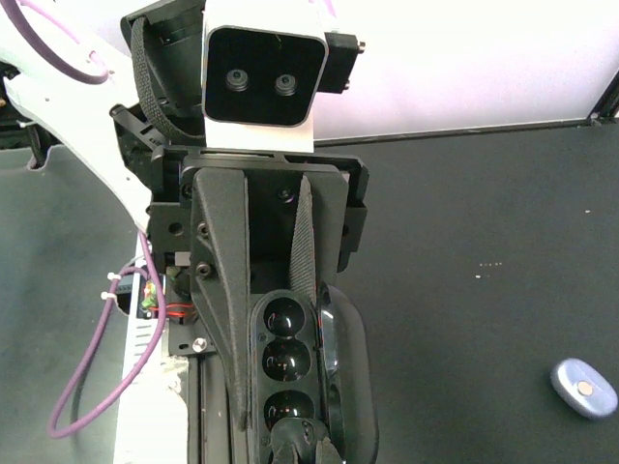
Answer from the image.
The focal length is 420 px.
Q1. Estimate, in the real 3D scene, the distance from point (x=155, y=413) to point (x=293, y=330). In metres, please.
A1. approx. 0.347 m

Q2. Seen from the camera, which is farther off, point (x=45, y=150) or point (x=207, y=190)?
A2. point (x=45, y=150)

Q3. For this image, determine the depth of point (x=335, y=362). In metres, please.
A3. approx. 0.132 m

Q4. ok so point (x=155, y=413) and point (x=39, y=263), which one is further away from the camera in this shot
A4. point (x=39, y=263)

Q5. Please report the distance between the lens and point (x=256, y=367). In metres, please.
A5. approx. 0.137 m

Q6. At what distance from the camera does point (x=293, y=330) appear (metres)?
A6. approx. 0.149 m

Q7. Estimate the real-world distance between point (x=39, y=263) and point (x=207, y=190). In metres, please.
A7. approx. 0.482 m

